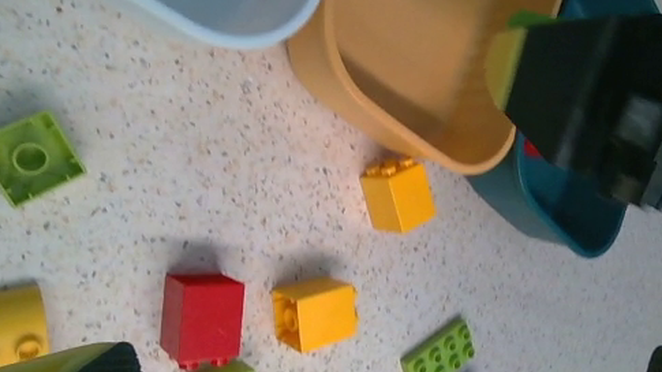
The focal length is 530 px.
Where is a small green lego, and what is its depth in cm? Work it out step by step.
Location: (27, 156)
Opposite edges: (12, 125), (45, 192)
Apparent size = √((45 − 12)² + (192 − 125)²) = 75 px
Physical size ≈ 3.1 cm
Distance from the camera = focal length × physical size / apparent size = 530 × 3.1 / 75 = 21.9 cm
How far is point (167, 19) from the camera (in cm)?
21.5
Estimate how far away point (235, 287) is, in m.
0.273
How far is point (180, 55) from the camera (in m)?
0.283
